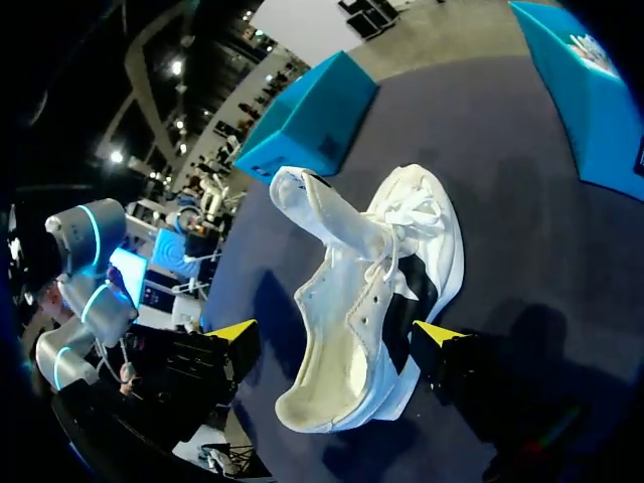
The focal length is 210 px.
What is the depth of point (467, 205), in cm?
20.4
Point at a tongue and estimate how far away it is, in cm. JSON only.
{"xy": [300, 193], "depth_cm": 14.4}
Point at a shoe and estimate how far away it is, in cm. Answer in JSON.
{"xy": [389, 272], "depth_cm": 14.3}
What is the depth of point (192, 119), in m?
4.760
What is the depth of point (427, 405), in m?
0.156
